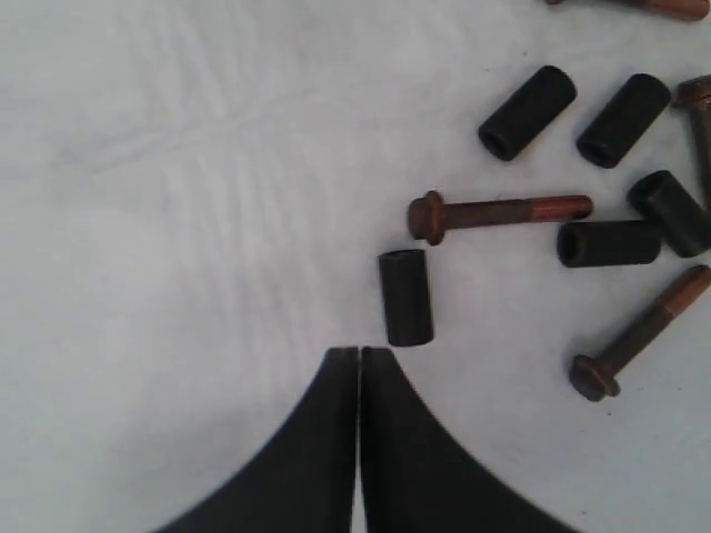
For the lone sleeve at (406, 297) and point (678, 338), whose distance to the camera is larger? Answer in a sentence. Of the lone sleeve at (406, 297) and point (678, 338), the one farther from the camera is point (678, 338).
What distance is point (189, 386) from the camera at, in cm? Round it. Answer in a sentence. Point (189, 386) has a depth from the camera of 19 centimeters.
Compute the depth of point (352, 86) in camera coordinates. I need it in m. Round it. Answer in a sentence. Point (352, 86) appears at a camera distance of 0.20 meters.
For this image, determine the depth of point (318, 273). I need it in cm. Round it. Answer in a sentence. Looking through the camera, point (318, 273) is about 20 centimeters away.
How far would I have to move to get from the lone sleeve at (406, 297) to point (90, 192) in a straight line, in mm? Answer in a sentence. The straight-line distance between the lone sleeve at (406, 297) and point (90, 192) is 110 millimeters.
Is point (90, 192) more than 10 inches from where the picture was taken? nope
